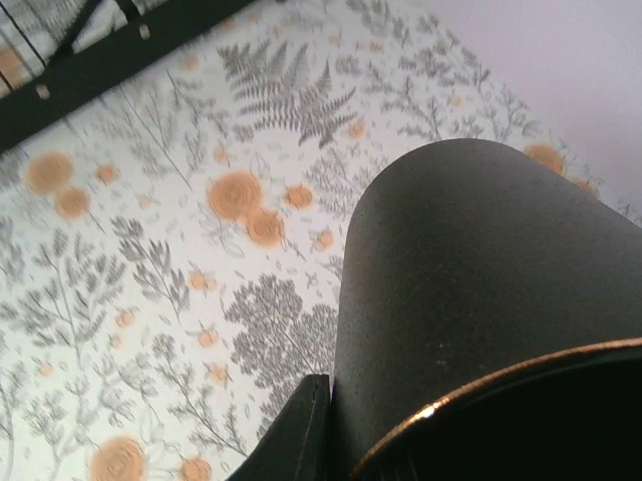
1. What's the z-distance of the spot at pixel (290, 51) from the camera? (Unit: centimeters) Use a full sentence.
From the lens, the spot at pixel (290, 51) is about 42.3 centimeters away.
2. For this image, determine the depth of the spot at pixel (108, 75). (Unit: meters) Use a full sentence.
The depth of the spot at pixel (108, 75) is 0.385 meters.
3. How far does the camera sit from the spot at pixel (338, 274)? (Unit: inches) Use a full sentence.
The estimated depth of the spot at pixel (338, 274) from the camera is 13.5 inches.
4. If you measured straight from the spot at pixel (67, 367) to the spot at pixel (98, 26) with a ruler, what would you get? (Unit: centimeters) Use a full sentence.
The actual distance between the spot at pixel (67, 367) and the spot at pixel (98, 26) is close to 33.2 centimeters.
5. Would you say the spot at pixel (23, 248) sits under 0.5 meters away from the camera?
yes
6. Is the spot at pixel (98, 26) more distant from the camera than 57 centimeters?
no
